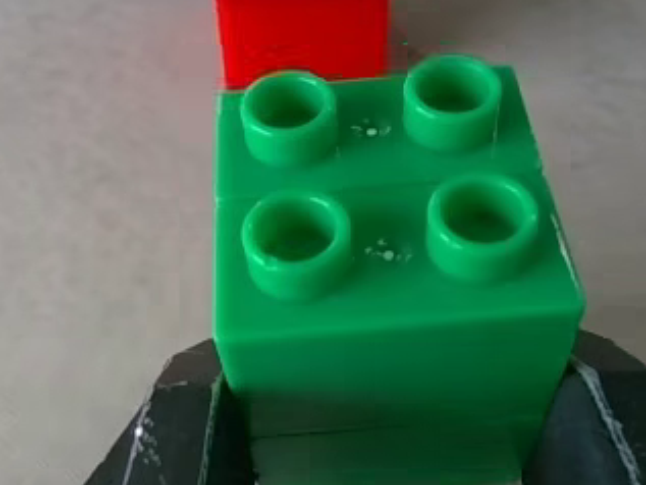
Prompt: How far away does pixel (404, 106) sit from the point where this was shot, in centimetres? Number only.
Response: 8.5

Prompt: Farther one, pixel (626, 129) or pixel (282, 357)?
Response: pixel (626, 129)

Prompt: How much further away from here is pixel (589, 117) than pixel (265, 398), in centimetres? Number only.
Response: 6.6

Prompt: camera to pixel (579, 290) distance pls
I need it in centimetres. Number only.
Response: 7.3

